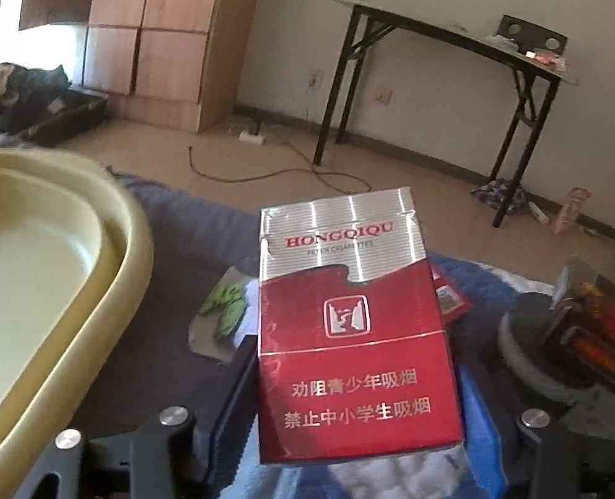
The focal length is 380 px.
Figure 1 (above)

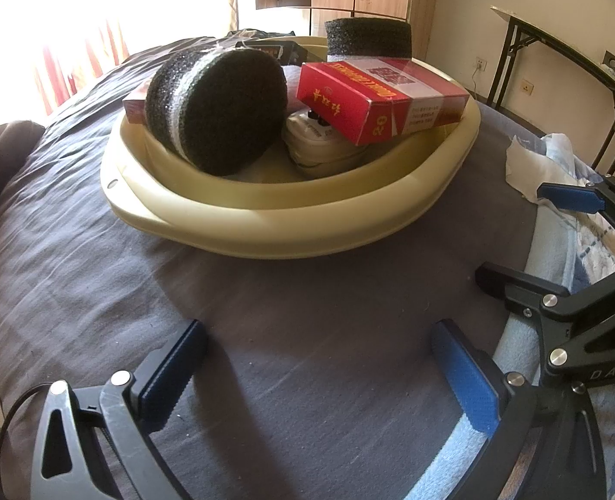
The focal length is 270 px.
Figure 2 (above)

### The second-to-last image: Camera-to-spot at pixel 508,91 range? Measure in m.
Maybe 1.56 m.

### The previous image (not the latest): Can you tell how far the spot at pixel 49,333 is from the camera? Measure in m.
Looks like 0.16 m.

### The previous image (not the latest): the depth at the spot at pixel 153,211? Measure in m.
Depth: 0.29 m.

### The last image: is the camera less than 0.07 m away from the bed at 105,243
no

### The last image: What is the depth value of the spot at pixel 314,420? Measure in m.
0.09 m from the camera.

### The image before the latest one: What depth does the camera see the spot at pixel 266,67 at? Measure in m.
The camera is 1.78 m from the spot at pixel 266,67.

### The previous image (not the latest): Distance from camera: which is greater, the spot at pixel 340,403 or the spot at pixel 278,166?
The spot at pixel 278,166 is the more distant one.

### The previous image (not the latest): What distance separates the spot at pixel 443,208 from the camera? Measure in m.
That's 1.52 m.

